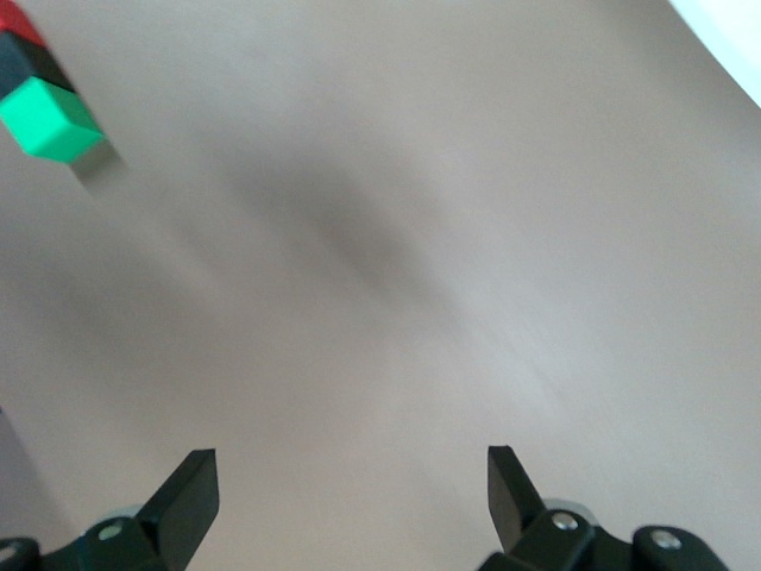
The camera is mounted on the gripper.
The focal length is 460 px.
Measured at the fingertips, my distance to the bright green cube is 29.0 cm.
